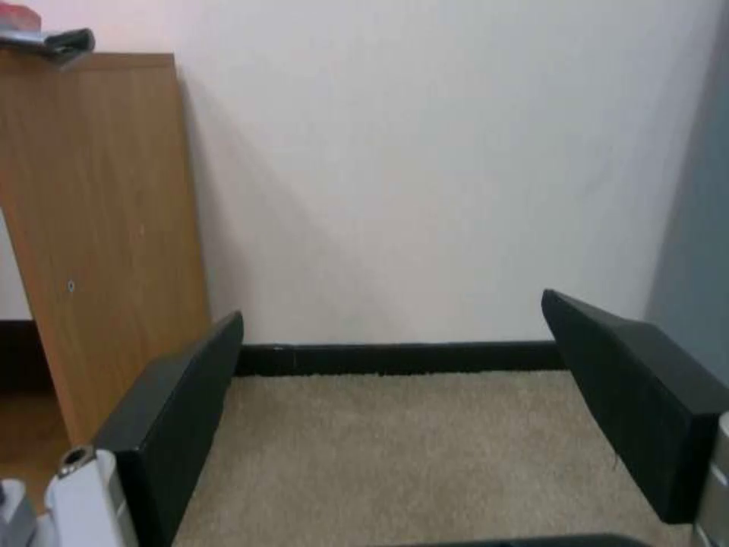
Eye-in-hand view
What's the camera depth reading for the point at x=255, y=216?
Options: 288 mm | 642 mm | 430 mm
642 mm
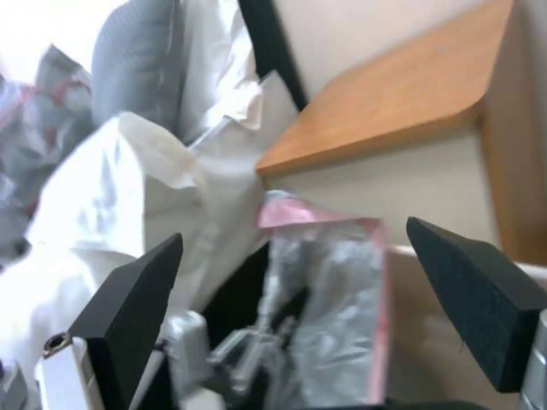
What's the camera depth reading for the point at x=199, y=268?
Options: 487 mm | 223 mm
487 mm
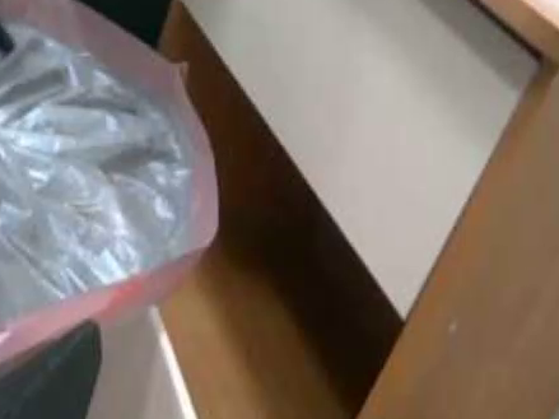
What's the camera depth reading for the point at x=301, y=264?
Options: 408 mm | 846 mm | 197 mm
846 mm
